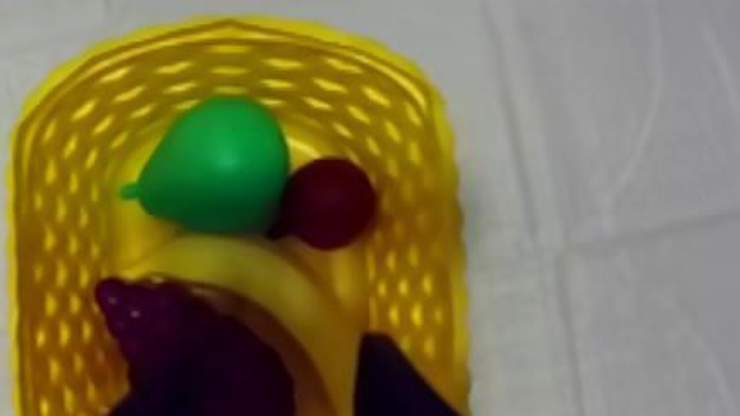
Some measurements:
The yellow basket at (54, 195) from the banana at (294, 298), distance? Estimated: 12.1 centimetres.
I'm curious how wide the small red fruit at (328, 203) is. Approximately 4.5 centimetres.
Can you estimate how far the small red fruit at (328, 203) is from the pear at (215, 160)? Straight line: 5.8 centimetres.
